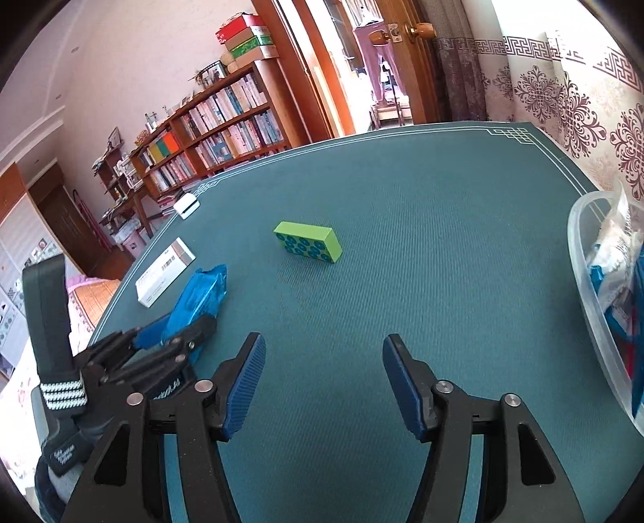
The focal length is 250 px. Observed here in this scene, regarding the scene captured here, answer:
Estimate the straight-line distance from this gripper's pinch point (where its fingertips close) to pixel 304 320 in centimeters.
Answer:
5.8

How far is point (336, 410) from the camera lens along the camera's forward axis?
0.132 meters

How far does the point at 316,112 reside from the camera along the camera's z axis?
124.7 centimetres

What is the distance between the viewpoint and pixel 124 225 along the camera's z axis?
2359 millimetres

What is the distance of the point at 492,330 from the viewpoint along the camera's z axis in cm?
12.7

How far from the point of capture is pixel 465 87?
56.9cm

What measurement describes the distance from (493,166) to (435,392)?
0.285 m

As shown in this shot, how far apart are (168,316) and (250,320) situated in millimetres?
81

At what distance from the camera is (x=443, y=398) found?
0.224 ft

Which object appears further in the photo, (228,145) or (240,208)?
(228,145)

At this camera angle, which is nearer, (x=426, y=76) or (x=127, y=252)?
(x=426, y=76)

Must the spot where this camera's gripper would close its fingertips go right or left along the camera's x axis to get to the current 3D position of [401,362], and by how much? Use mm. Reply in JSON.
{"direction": "right", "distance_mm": 30}

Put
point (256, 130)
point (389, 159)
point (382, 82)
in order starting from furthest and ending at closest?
point (382, 82)
point (256, 130)
point (389, 159)

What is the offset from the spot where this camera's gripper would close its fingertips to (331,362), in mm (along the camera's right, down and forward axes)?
(5, 22, 26)

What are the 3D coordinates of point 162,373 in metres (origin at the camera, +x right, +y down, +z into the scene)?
(-0.091, 0.057, 0.111)

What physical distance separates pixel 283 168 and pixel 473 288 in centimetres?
36.5

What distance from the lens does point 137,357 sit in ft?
0.693

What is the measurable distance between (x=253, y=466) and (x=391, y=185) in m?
0.293

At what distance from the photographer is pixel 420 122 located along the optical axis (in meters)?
0.540

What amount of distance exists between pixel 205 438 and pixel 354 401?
0.331 feet

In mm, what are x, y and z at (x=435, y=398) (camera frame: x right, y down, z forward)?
(39, 43, 71)

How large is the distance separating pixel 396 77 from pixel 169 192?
8.125ft

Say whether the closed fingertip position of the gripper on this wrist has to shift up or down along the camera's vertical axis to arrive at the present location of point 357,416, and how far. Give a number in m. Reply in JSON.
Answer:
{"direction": "down", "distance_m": 0.047}

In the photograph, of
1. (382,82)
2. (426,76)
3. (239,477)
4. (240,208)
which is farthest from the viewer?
(382,82)

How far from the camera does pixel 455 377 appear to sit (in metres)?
0.119

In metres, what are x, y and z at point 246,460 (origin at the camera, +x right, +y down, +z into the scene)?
(-0.050, 0.124, 0.123)

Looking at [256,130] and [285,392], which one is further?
[256,130]
